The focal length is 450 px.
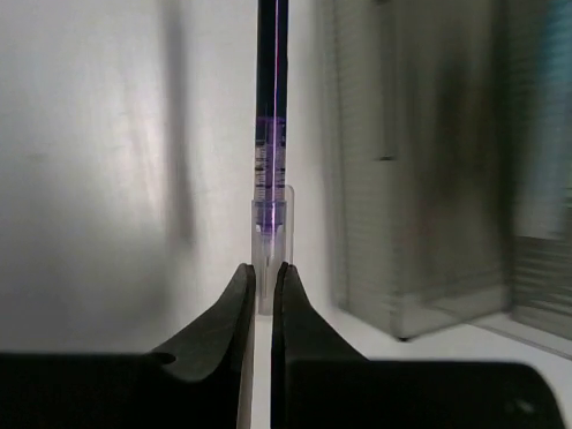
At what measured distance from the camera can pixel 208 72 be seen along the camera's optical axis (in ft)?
0.73

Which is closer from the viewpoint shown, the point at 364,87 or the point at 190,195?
the point at 190,195

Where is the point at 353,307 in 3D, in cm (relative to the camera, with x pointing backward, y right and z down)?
(-26.3, 3.9, 5.4)

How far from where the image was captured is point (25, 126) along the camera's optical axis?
192mm

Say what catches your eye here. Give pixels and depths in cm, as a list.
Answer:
- purple pen (270, 114): 12.8 cm

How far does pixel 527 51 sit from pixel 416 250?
12.5cm

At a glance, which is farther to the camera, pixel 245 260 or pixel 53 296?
pixel 245 260

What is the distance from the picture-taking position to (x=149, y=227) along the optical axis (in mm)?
214

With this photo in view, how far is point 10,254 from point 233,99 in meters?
0.12

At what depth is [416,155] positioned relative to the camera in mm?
274

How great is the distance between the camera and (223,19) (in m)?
0.22

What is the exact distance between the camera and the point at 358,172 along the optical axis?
259mm

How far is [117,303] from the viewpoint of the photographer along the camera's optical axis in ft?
0.69

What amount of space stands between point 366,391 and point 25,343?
207 millimetres

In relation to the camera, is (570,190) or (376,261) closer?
(570,190)

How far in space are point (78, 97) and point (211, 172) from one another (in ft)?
0.22

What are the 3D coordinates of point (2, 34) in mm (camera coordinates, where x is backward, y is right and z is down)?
(-187, -117, -75)

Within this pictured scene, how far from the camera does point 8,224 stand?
191mm
